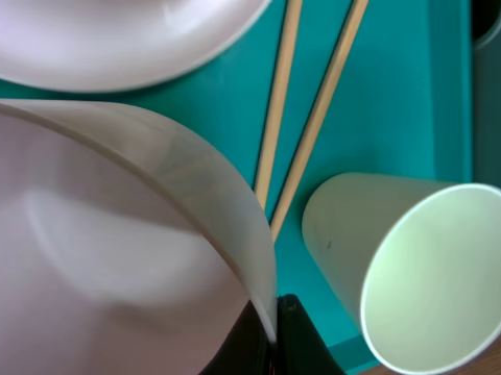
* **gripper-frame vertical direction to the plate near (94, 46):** up
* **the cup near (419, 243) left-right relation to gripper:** right
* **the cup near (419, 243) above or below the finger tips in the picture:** above
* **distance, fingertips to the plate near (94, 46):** 13.1 cm
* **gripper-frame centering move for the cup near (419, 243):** right by 7.7 cm / down by 3.3 cm
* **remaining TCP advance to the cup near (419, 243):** 7.8 cm
